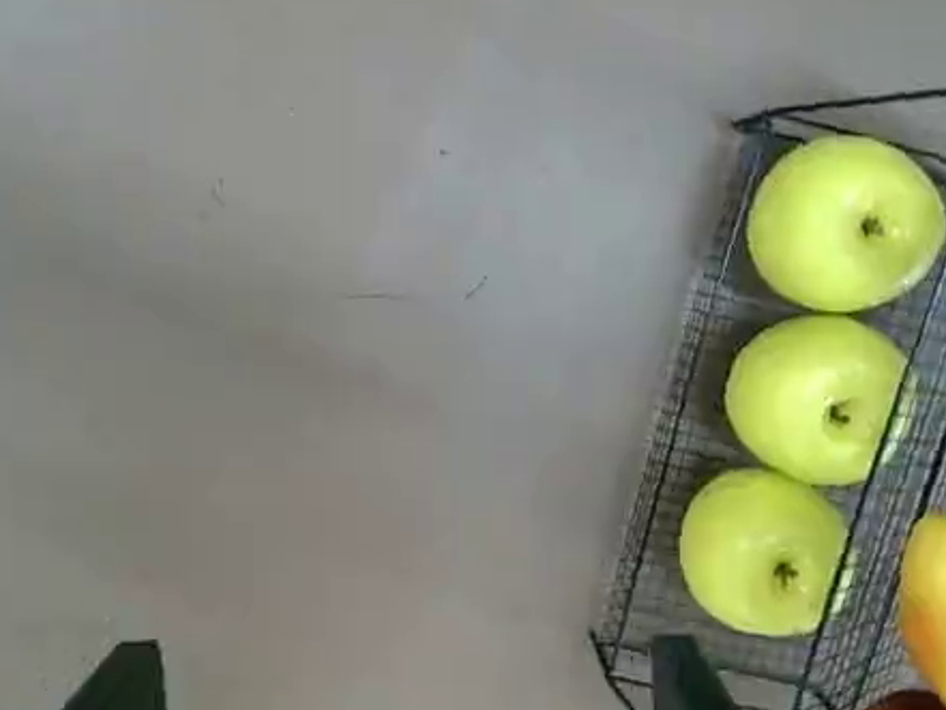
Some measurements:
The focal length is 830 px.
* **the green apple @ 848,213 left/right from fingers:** 23.8 centimetres right
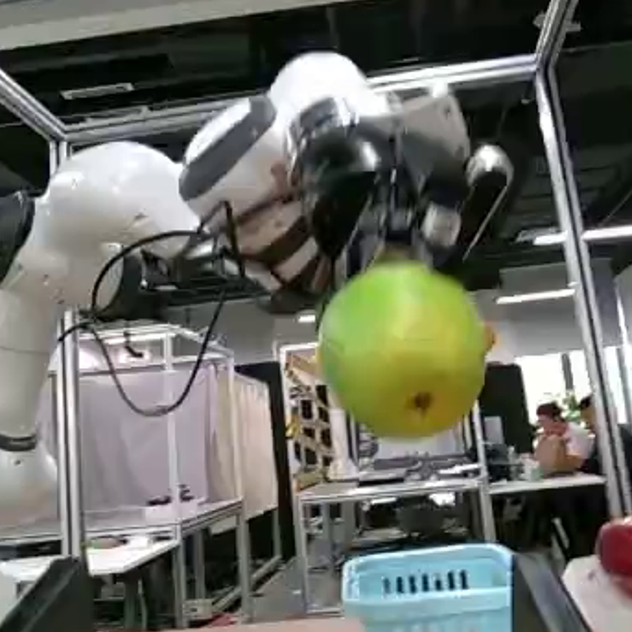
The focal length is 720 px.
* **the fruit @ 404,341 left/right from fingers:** 3.4 centimetres right
